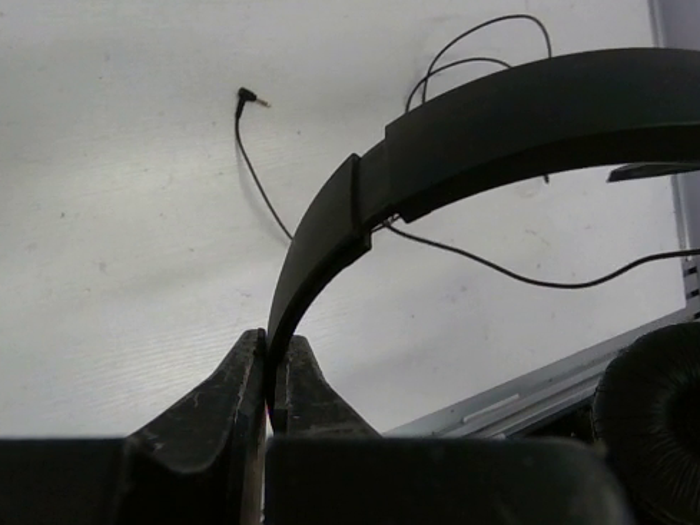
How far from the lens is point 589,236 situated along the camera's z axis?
63.6cm

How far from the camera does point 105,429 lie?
39.4 cm

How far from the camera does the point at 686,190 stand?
2.371 ft

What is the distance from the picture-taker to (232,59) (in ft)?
1.442

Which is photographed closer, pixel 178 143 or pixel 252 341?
pixel 252 341

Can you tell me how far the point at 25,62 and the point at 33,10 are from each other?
36 mm

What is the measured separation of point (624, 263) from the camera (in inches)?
26.21

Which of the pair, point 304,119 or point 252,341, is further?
point 304,119

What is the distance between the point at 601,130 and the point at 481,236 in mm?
491

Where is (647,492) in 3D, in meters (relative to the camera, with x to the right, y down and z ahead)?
(0.090, 0.070, 0.175)

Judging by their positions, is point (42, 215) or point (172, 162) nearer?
point (42, 215)

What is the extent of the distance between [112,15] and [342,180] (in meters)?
0.373

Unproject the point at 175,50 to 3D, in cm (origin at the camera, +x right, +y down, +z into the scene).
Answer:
(-13.2, -16.0, 41.7)

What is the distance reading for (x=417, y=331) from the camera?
1.729 ft

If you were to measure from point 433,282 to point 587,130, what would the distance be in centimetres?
45.7

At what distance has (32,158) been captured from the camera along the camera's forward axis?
1.213ft

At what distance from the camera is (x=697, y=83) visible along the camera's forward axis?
0.088 metres
